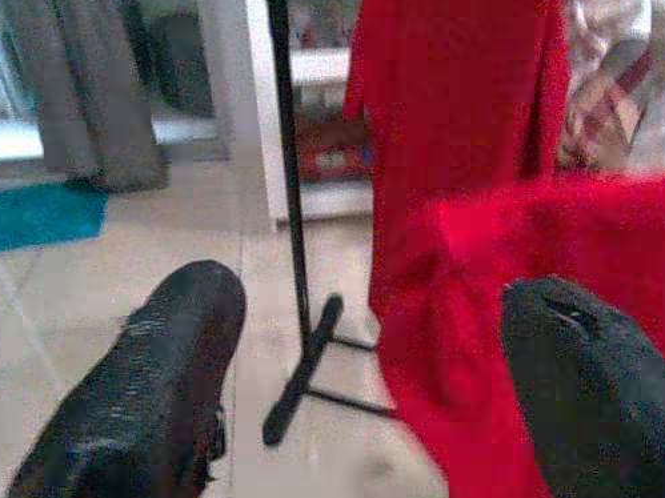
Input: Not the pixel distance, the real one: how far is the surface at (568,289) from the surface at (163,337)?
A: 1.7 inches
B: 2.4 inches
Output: B
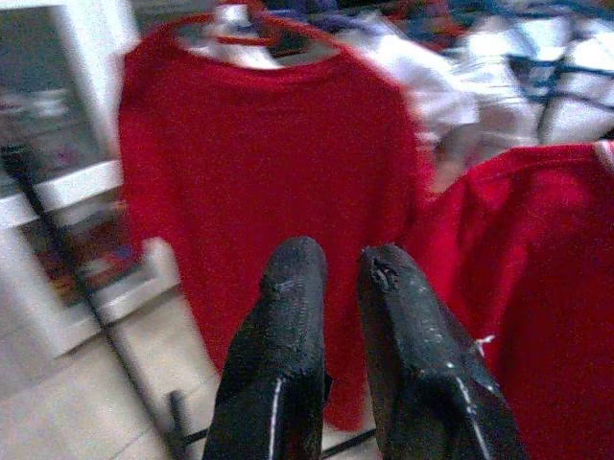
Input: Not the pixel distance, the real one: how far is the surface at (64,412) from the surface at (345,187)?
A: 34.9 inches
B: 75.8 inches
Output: A
